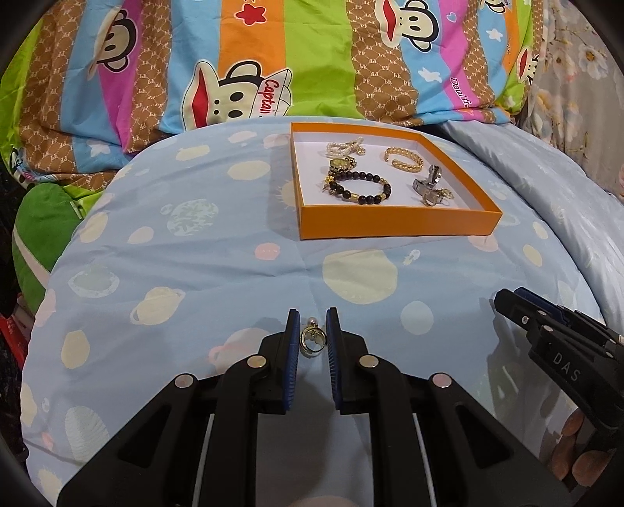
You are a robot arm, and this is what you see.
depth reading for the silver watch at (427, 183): 248 mm.
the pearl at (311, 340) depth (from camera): 129 mm.
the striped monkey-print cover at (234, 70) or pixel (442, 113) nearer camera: The striped monkey-print cover at (234, 70).
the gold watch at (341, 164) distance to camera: 253 mm.
